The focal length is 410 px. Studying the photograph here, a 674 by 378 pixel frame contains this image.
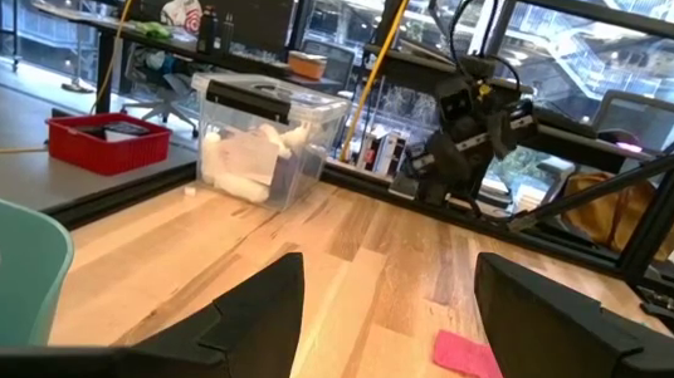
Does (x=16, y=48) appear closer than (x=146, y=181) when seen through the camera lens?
No

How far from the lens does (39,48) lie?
4021 millimetres

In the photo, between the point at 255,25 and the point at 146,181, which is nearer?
the point at 146,181

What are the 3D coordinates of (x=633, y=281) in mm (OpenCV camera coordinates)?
(540, 170, 722)

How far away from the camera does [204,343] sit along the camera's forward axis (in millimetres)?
60

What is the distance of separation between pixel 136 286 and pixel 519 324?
39.5 centimetres

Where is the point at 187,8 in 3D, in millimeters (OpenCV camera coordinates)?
(-1071, -1299, 2955)

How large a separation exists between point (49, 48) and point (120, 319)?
4.72 m

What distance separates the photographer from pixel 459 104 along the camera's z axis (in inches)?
24.55

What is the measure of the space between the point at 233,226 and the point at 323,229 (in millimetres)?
140

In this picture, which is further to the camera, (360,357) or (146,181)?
(146,181)

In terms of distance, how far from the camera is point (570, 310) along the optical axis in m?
0.07

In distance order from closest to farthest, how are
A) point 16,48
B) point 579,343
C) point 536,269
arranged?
point 579,343 < point 536,269 < point 16,48

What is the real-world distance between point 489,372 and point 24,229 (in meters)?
0.41

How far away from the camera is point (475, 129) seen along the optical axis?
625 mm

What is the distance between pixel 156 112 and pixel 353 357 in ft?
11.18

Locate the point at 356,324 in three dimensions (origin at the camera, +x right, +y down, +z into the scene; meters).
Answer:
(0.021, 0.145, 0.428)

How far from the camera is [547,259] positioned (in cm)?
74.2

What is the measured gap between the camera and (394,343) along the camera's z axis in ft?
1.36

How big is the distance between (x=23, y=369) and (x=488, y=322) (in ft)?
0.29

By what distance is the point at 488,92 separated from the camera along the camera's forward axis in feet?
2.02

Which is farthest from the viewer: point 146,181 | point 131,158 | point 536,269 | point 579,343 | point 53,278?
point 131,158

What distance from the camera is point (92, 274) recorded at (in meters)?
0.39
